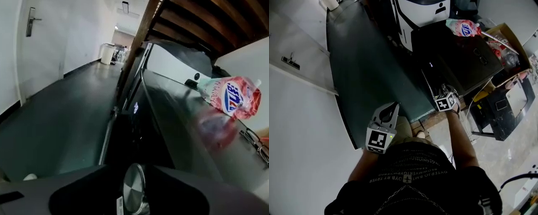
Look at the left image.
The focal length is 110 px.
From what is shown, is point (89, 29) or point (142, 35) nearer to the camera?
point (142, 35)

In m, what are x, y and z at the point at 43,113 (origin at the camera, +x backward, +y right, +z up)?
(-1.052, -1.078, -0.067)

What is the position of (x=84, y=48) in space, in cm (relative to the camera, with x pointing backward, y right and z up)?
(-255.8, -131.5, 159.4)

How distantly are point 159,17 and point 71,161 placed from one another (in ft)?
6.399

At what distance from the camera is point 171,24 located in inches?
50.44

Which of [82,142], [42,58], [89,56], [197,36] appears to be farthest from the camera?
[89,56]

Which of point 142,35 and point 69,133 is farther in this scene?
point 142,35

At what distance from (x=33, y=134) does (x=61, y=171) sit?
49.7cm

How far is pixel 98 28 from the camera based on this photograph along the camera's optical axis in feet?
9.591

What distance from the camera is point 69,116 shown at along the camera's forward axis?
1.198m

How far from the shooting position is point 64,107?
1294 millimetres

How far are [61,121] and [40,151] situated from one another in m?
0.433

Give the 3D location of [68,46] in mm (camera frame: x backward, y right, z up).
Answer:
(-1738, -1259, 1194)

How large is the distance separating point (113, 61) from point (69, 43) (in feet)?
10.628

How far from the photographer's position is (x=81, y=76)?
92.56 inches

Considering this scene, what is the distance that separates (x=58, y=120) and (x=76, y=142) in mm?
387

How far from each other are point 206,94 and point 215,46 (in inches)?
64.11

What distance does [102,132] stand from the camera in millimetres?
1205

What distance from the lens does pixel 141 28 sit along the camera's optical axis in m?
1.476

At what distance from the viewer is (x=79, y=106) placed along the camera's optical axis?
1441 mm

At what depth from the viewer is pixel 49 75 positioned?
1.475 m

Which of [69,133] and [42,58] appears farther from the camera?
[42,58]

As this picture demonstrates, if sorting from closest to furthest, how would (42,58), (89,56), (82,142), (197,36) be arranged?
1. (82,142)
2. (42,58)
3. (197,36)
4. (89,56)
